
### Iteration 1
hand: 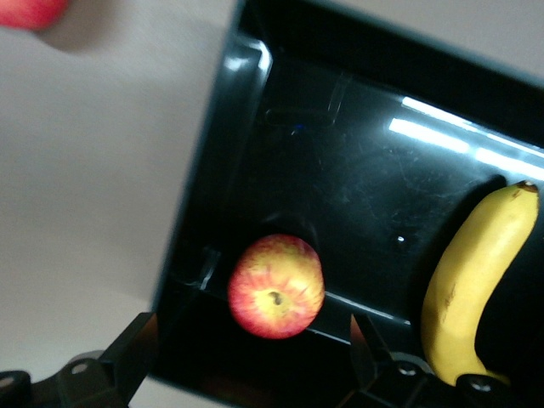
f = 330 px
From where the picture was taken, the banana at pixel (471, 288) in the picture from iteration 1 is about 0.239m away.
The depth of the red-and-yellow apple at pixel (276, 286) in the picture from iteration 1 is 0.225m.

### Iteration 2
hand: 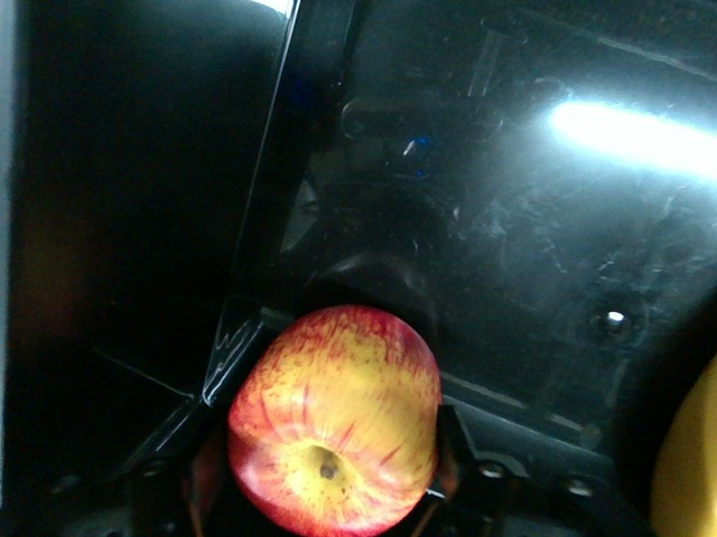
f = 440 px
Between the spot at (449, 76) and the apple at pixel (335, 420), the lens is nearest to the apple at pixel (335, 420).

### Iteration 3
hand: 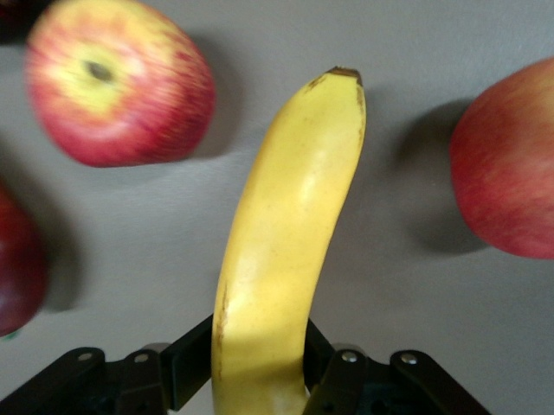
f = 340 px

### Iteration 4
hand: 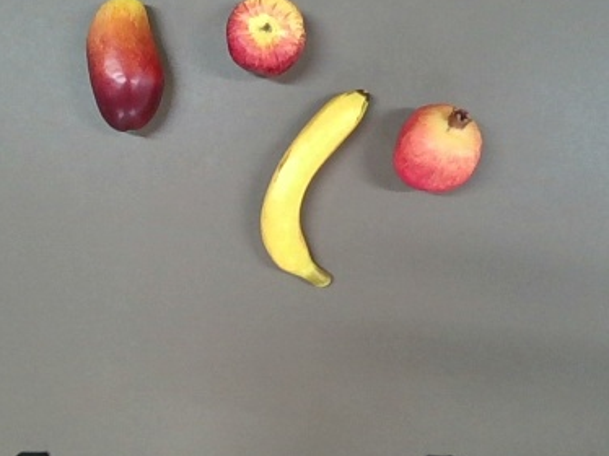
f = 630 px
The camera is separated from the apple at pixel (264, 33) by 0.549m.
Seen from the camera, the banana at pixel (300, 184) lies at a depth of 0.593m.
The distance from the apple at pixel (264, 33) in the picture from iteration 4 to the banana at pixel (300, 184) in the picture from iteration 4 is 0.139m.
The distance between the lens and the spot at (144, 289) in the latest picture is 0.643m.
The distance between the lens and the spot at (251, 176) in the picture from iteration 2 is 0.164m.
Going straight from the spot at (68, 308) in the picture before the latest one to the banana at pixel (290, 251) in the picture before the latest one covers 0.188m.
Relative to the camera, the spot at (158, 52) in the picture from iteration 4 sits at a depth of 0.613m.
